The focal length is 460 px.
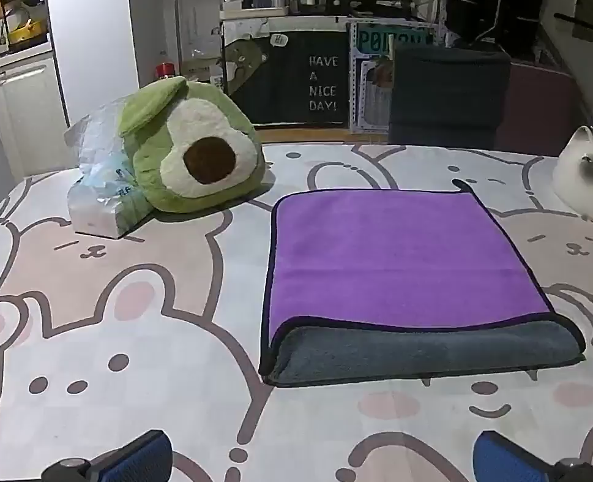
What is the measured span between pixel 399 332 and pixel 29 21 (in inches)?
101.19

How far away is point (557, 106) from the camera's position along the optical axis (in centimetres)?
191.6

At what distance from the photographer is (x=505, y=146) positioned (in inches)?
80.09

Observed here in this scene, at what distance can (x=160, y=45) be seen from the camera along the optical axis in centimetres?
234.0

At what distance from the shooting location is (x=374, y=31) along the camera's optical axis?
6.706 ft

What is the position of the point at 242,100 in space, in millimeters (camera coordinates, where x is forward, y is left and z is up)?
(2306, 285, 739)

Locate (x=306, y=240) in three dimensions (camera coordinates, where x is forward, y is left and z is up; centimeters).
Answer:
(53.2, -1.2, 0.1)

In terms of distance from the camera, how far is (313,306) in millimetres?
435

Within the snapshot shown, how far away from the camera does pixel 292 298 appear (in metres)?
0.445

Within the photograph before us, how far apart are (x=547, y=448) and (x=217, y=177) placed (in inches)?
19.20

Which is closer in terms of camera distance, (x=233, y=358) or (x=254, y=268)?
(x=233, y=358)

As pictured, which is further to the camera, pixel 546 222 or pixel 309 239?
pixel 546 222

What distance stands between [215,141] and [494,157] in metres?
0.499

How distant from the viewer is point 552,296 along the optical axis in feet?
1.474

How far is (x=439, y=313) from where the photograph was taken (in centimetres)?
42.3

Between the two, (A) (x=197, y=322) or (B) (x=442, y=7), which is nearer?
(A) (x=197, y=322)

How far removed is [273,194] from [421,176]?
234 millimetres

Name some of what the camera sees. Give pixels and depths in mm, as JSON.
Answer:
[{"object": "bunny sheet", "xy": [91, 346], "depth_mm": 408}]
